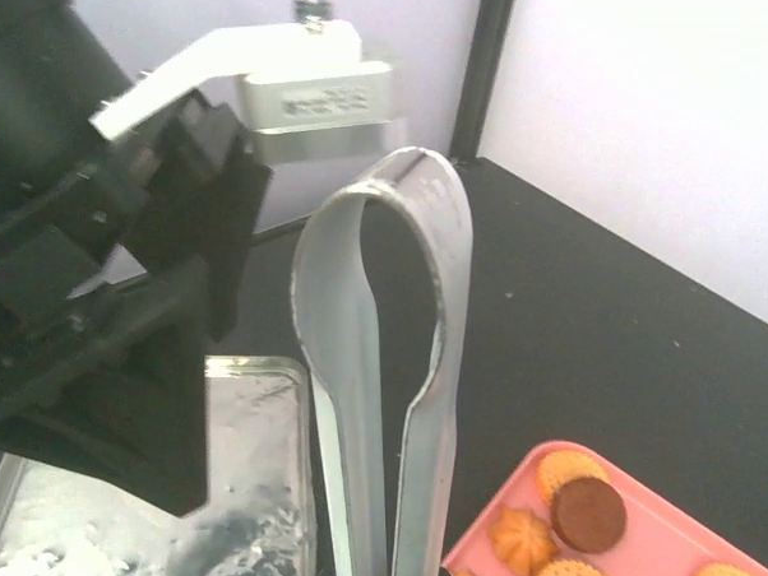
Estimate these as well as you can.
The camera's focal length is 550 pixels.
Operator: Suppose the image is mirrored across its horizontal midline. Is the dark brown cookie at (587, 502) then left or right of centre?
Robot: right
Operator: If the camera pans right, will the dark brown cookie at (587, 502) drift toward the middle of the frame?
Robot: yes
Operator: For the orange cookie at (519, 534) to come early in a sideways sweep across the picture, which side should the sweep start on, right or left?
Robot: right
